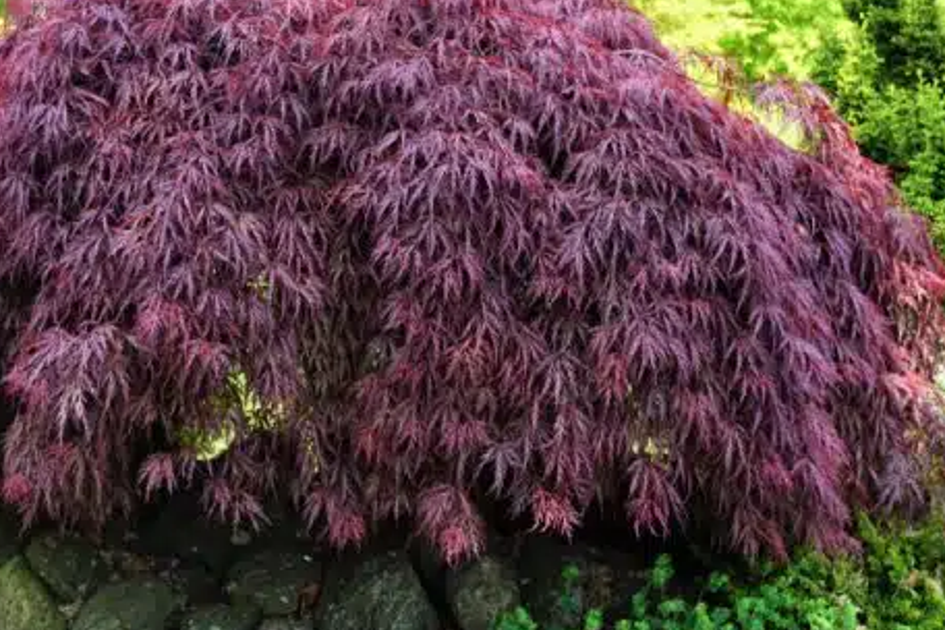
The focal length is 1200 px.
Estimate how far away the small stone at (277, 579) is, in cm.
370.7
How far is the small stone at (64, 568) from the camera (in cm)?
385.9
